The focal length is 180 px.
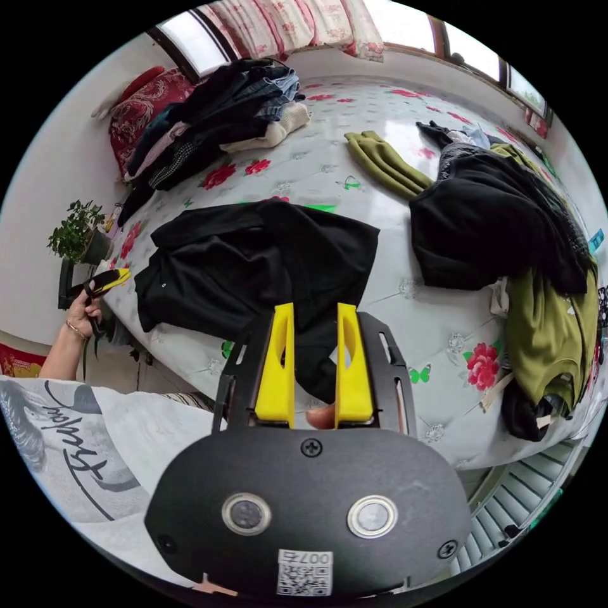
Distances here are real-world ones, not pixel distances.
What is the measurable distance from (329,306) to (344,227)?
0.172 metres

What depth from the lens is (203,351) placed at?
364 millimetres

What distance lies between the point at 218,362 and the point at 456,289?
511 mm

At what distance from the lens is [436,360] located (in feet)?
0.854

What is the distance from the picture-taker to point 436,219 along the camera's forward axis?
0.258 metres

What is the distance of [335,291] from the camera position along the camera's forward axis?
0.313 m

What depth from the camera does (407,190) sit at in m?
0.318

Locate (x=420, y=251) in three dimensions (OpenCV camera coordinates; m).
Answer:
(0.220, -0.108, 0.277)

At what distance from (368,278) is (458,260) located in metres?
0.177

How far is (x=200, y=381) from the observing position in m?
0.353

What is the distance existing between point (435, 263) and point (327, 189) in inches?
12.45

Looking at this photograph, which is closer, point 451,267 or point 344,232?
point 451,267

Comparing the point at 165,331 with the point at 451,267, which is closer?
the point at 451,267

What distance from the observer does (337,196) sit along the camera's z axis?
38.2cm

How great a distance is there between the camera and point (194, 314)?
36.0 centimetres

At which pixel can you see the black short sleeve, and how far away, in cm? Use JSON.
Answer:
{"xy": [253, 266], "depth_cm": 35.3}

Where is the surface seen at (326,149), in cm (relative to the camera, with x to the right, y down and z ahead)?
(8.1, -52.2, 44.3)
